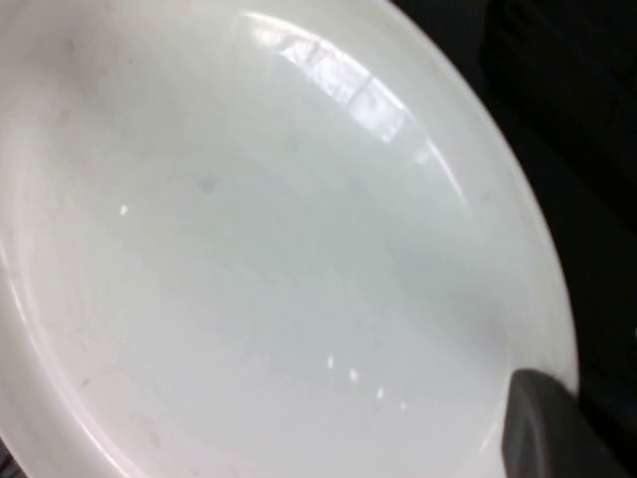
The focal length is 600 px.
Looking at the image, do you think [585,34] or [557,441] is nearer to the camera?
[557,441]

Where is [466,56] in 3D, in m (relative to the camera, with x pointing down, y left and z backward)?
(-0.134, -0.102, -0.416)

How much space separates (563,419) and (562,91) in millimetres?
335

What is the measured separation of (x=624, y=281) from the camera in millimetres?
357

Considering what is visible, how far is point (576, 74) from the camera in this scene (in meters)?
0.38

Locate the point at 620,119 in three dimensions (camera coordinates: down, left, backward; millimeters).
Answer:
(-79, -182, -365)

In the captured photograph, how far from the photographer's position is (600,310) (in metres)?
0.36

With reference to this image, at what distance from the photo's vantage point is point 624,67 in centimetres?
36.4

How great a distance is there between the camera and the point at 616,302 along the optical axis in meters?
0.35

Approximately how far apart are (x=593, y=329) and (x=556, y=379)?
0.27 m

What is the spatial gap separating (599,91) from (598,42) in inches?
1.21

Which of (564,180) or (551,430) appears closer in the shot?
(551,430)

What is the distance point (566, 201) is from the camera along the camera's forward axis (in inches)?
14.86

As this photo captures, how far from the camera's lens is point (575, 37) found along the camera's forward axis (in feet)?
1.23

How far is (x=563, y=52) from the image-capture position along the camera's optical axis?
378 mm

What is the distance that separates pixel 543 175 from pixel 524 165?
14 millimetres

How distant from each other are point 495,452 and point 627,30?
1.104ft

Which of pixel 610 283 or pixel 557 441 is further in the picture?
pixel 610 283

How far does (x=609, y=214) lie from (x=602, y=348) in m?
0.08

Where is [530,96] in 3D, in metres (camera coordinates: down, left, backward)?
(-0.102, -0.139, -0.397)

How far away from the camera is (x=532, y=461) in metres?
0.10
